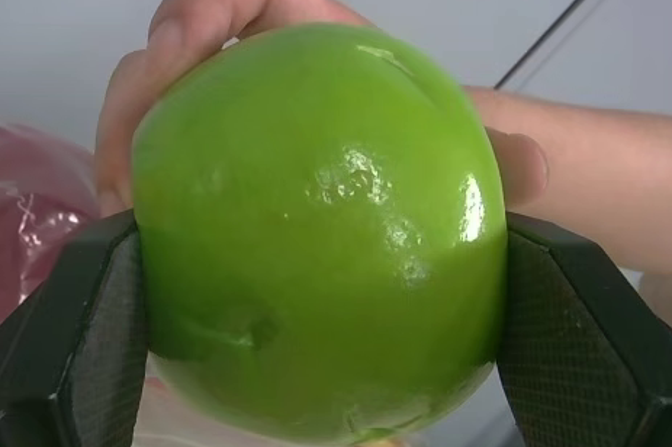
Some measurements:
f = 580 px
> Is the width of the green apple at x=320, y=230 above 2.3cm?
Yep
